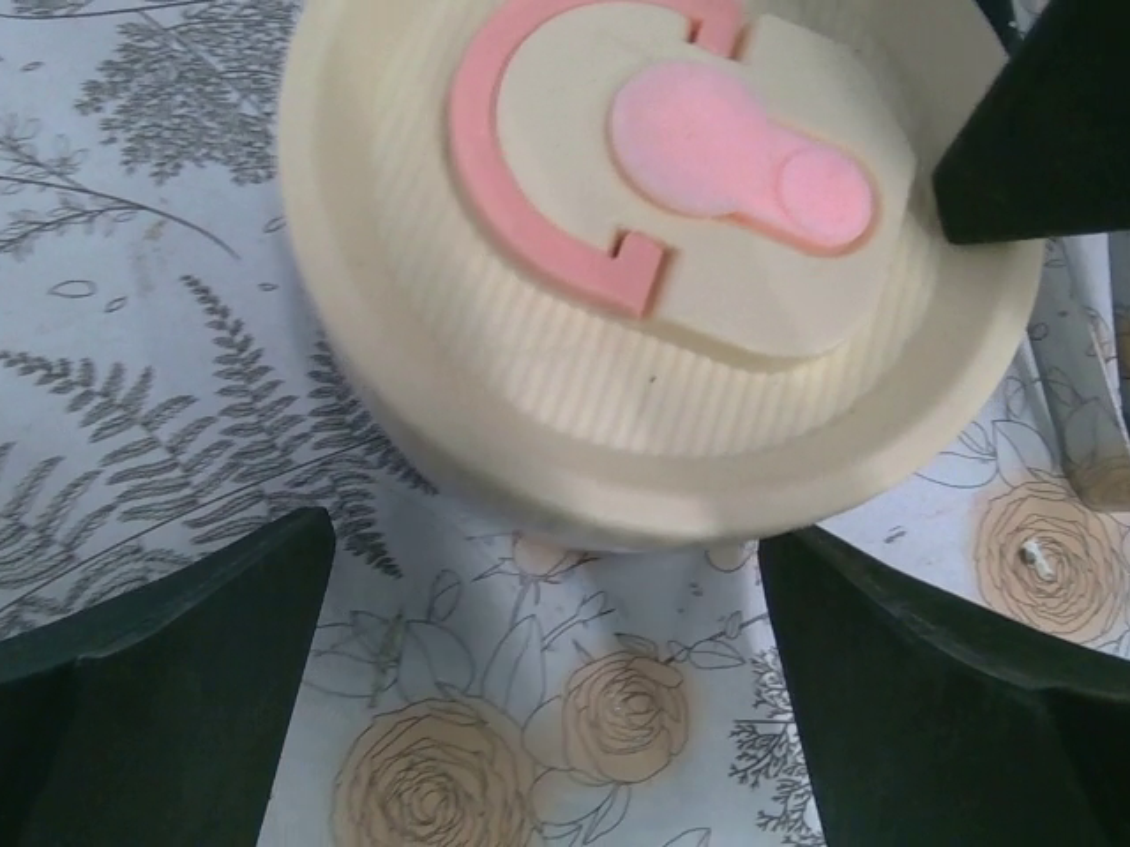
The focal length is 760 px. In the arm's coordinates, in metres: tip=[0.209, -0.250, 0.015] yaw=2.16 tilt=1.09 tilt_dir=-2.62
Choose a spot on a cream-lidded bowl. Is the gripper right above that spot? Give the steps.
Cream-lidded bowl: pixel (701, 419)
Going straight down, the gripper lands at: (547, 527)
Gap right in the picture ≈ 0.015 m
Gap up in the picture ≈ 0.012 m
Picture right, in the arm's axes = (cos(yaw), sin(yaw)) = (cos(2.16), sin(2.16)) = (-0.556, 0.831)
Picture up, in the arm's axes = (-sin(yaw), cos(yaw)) = (-0.831, -0.556)
Move = gap right × picture right + gap up × picture up = 0.015 × (-0.556, 0.831) + 0.012 × (-0.831, -0.556) = (-0.018, 0.006) m
New position = tip + move = (0.209, -0.250) + (-0.018, 0.006) = (0.191, -0.244) m
Length of the move = √((-0.018)² + 0.006²) = 0.019 m
Lined up (within 0.02 m)? 0.019 < 0.02, so yes
